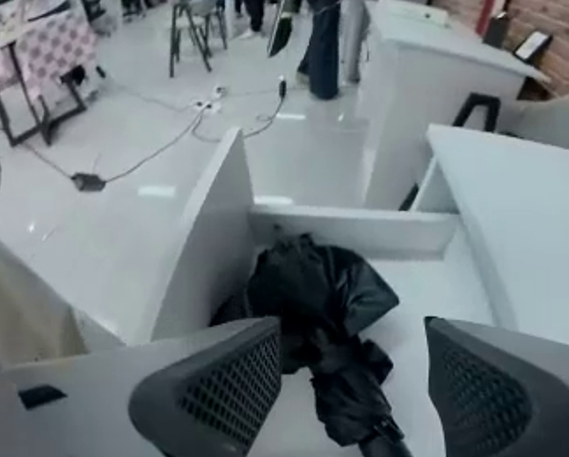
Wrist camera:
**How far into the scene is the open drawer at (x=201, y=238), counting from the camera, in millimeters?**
approx. 253 mm

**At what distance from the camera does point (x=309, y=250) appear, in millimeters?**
approx. 319 mm

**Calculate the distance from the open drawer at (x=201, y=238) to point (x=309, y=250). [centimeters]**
approx. 12.6 cm

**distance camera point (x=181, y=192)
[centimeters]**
approx. 131.3 cm

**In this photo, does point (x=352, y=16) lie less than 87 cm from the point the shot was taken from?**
no

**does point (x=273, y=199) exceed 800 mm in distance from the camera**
yes

